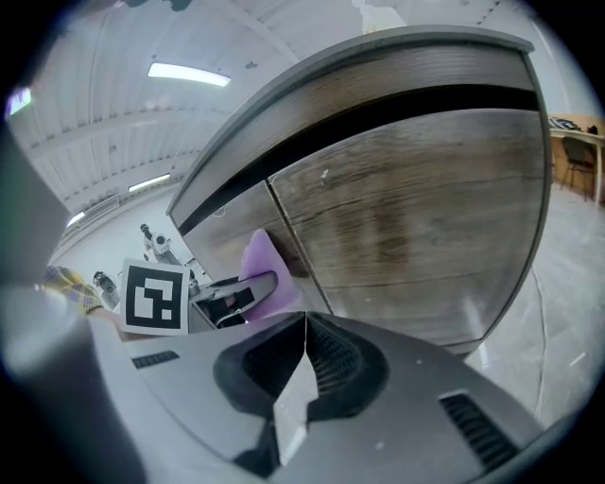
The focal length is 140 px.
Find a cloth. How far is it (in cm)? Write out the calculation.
Location: (262, 265)
Edge pixels: (240, 280), (286, 265)
Span in pixels = √((286 - 240)² + (280 - 265)²) = 48 px
Actual span ≈ 7.4 cm
Distance = focal length × actual span / span in pixels = 140 × 7.4 / 48 = 21.6 cm
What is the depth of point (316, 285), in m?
0.257
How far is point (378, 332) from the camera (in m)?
0.075
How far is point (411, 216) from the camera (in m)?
0.139
